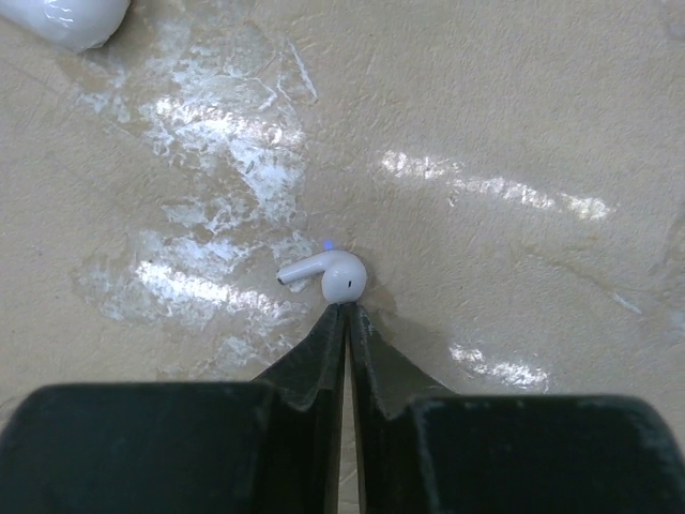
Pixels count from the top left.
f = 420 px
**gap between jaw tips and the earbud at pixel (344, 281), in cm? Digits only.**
1.3

